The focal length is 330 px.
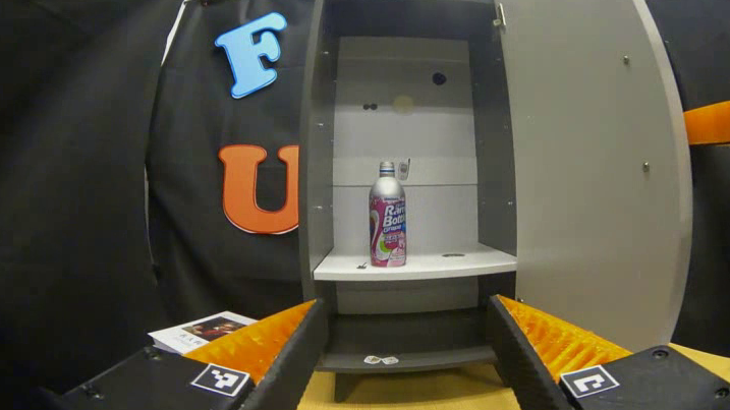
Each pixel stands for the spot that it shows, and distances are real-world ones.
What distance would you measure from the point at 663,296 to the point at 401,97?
71.9cm

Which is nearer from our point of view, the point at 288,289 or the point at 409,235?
the point at 409,235

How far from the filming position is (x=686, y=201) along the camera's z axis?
0.162 m

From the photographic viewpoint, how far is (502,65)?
50.7 centimetres

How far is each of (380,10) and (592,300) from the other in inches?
27.72

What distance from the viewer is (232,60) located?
966 mm

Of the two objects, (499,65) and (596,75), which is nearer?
(596,75)

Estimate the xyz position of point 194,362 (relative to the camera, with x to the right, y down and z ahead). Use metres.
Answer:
(-0.060, 0.063, 0.088)

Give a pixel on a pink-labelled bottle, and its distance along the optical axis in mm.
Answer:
(386, 215), 515 mm

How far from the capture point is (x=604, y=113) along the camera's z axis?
0.253 meters

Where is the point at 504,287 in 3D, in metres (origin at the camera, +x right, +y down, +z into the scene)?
(0.241, 0.176, 0.531)

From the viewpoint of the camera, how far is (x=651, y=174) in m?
0.196

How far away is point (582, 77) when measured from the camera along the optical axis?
0.278 meters

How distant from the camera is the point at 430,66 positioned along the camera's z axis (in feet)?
2.462

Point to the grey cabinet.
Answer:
(319, 126)

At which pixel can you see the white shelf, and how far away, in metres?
(441, 264), 0.523 metres

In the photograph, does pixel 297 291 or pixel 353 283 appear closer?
pixel 353 283

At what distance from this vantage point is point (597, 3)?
0.702 feet

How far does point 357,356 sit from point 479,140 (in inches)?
23.18

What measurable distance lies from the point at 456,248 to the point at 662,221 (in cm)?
56.7
